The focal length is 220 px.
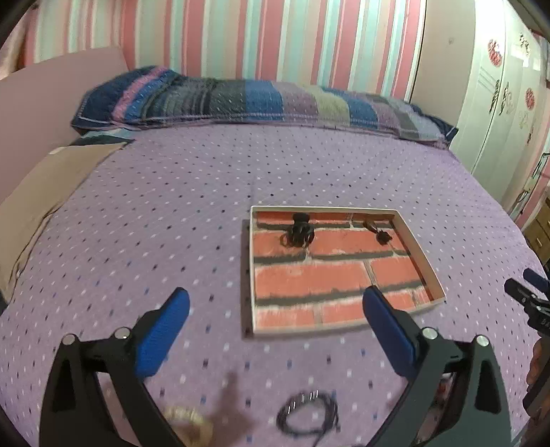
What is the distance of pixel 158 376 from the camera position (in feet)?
0.652

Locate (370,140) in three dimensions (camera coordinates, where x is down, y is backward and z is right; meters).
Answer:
(-0.379, -0.887, 0.437)

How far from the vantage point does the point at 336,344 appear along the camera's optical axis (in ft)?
0.860

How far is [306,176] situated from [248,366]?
1.569 ft

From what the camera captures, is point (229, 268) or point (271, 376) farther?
point (229, 268)

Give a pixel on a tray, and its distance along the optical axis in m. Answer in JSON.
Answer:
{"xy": [422, 267], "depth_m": 0.356}

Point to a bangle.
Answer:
(189, 419)

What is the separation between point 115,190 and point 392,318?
634 mm

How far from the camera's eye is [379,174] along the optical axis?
0.637 metres

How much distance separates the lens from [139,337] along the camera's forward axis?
0.064 metres

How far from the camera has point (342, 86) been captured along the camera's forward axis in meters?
1.340

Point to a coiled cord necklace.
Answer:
(308, 412)

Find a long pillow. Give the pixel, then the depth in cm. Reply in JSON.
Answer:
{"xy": [257, 101], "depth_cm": 86.1}

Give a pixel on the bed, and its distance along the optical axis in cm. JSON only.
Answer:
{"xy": [168, 204], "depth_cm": 45.1}

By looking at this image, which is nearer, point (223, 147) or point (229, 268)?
point (229, 268)

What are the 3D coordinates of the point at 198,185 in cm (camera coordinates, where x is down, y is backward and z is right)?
(-9.3, -51.1, -18.8)

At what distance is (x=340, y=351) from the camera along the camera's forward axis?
0.254 metres

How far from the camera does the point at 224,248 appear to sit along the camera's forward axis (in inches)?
14.82

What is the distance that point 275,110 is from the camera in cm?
87.2

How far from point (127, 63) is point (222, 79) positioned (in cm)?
80.3

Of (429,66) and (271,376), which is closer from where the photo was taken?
(271,376)

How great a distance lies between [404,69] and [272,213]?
1.768 m
